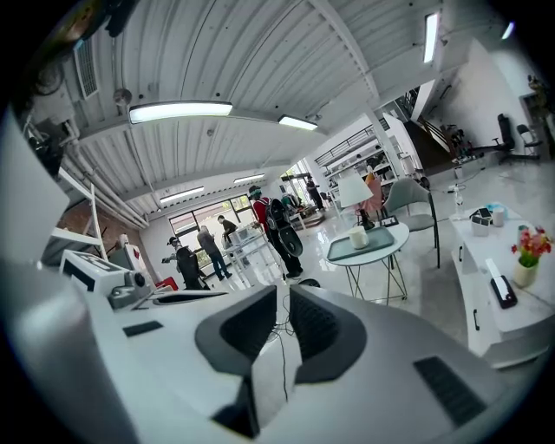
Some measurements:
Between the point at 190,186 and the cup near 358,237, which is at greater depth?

The point at 190,186

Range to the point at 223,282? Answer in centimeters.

302.5 centimeters

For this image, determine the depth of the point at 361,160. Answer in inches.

124.4 inches

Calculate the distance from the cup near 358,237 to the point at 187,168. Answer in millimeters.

3550 millimeters

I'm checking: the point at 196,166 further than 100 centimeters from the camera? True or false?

True

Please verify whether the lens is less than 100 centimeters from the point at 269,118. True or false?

False

